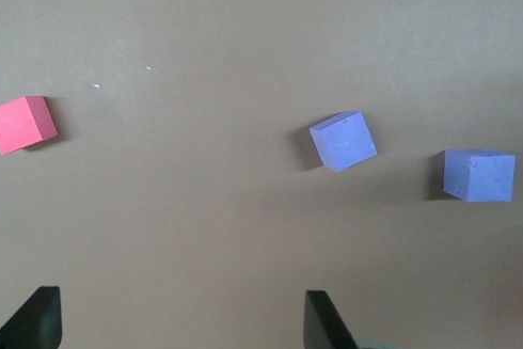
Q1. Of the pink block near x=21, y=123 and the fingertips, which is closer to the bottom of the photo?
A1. The fingertips.

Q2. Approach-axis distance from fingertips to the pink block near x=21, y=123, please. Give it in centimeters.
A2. 37.3 centimeters.

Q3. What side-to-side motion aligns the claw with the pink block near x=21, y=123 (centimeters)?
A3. Left: 23.1 centimeters.

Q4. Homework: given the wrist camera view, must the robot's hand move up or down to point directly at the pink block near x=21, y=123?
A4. Up.

